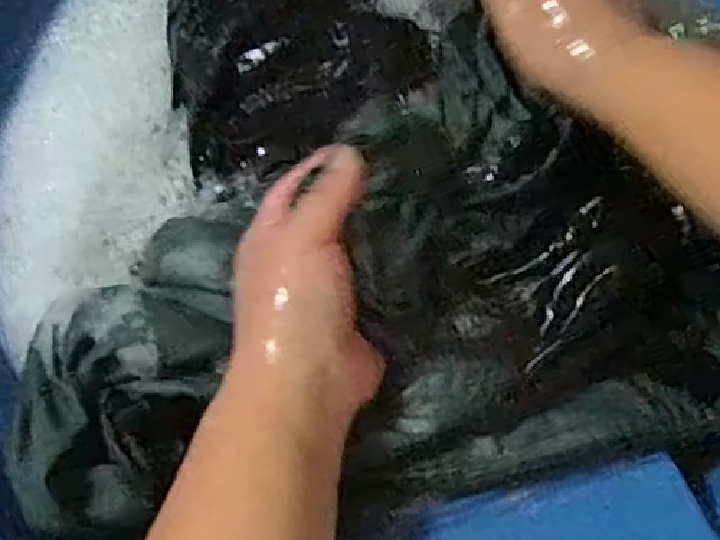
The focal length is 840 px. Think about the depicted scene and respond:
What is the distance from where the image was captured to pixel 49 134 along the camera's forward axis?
44.5 centimetres

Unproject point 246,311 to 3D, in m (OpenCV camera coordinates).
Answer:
(-0.046, 0.017, 0.344)

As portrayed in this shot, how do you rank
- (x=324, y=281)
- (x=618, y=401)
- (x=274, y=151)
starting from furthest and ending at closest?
(x=274, y=151), (x=618, y=401), (x=324, y=281)

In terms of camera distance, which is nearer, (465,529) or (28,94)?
(465,529)

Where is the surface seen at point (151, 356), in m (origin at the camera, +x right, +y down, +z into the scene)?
(-0.090, 0.037, 0.366)

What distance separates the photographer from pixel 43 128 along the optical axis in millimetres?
445

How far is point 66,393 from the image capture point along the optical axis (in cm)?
36.5

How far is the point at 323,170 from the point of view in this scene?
14.76 inches

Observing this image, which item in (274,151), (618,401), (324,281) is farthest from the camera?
(274,151)

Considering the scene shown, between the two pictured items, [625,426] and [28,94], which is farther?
[28,94]

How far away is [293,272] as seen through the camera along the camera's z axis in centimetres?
34.1

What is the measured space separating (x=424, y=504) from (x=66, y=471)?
0.151m

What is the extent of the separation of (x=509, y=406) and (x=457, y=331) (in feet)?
0.131

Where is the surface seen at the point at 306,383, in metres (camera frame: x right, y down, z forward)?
(-0.021, 0.043, 0.324)

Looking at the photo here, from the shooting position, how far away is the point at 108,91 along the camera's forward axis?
1.484ft

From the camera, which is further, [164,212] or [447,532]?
[164,212]

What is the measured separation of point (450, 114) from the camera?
0.417 meters

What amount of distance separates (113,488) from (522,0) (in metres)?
0.290

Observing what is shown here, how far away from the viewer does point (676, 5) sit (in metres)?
0.458

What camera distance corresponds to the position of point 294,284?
34.0 centimetres

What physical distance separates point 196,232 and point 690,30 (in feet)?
0.934

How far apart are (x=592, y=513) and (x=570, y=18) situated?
0.739ft

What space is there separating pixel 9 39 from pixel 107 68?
0.173 ft
